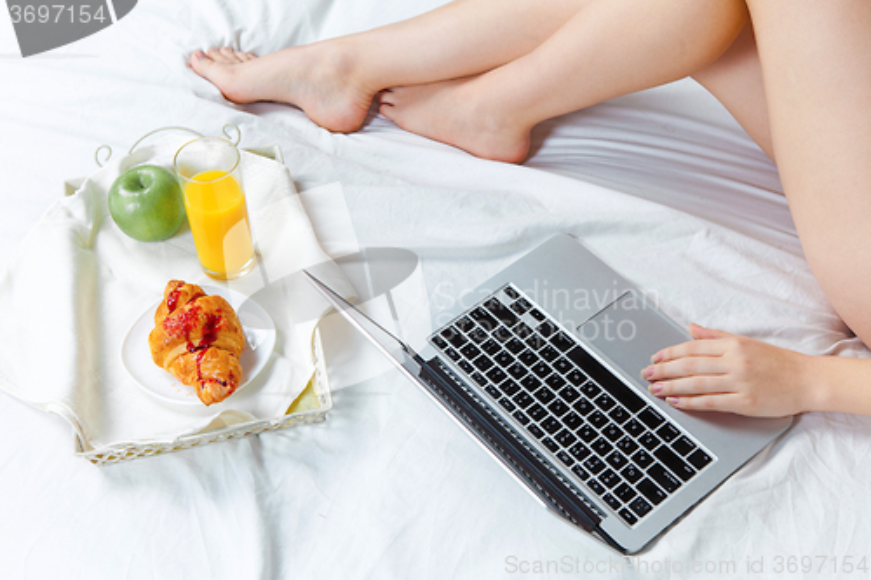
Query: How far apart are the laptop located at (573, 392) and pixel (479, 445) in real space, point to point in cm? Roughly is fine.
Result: 10cm.
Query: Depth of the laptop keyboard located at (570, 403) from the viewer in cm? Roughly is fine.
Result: 96cm.
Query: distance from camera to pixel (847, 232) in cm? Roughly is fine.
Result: 98cm.
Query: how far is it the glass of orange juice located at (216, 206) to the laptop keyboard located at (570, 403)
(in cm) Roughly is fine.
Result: 37cm.
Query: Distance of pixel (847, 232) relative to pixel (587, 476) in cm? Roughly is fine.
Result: 33cm.
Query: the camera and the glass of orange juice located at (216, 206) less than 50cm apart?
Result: No.
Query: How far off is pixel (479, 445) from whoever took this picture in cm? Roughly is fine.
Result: 92cm.
